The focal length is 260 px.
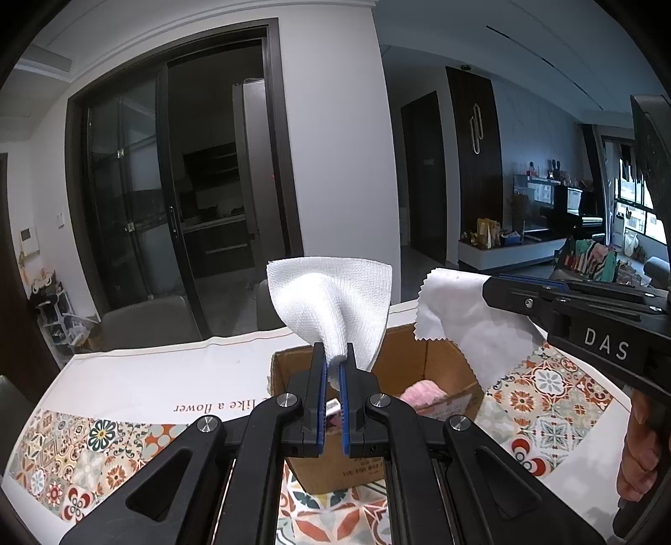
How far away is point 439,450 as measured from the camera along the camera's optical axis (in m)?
0.06

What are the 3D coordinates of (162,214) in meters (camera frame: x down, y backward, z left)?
(-0.423, -1.267, 1.019)

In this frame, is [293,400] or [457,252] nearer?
[293,400]

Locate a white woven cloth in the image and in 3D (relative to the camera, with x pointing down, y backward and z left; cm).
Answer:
(331, 302), at (0.9, -13.5, 0.1)

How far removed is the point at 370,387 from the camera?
9.0 cm

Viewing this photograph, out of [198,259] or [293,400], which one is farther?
[198,259]

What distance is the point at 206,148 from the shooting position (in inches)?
107.38

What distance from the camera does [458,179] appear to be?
2.22 metres

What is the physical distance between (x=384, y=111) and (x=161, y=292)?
1.77 meters

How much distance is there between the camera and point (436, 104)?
7.015 ft

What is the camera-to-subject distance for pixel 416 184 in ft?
10.30

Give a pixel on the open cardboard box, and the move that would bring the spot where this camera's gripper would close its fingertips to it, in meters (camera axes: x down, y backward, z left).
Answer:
(436, 356), offset (0.070, -0.213, -0.152)

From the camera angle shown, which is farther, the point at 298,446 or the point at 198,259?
the point at 198,259

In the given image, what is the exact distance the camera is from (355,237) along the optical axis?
144.9 centimetres

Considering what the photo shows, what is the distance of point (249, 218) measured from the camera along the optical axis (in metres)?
1.56

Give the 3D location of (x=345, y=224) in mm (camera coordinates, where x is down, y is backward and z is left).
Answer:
(-340, -1409, -74)

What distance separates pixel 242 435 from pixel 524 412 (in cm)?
45.3

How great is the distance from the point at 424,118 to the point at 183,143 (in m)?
3.06

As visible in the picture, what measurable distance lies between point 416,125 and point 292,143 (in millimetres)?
2326
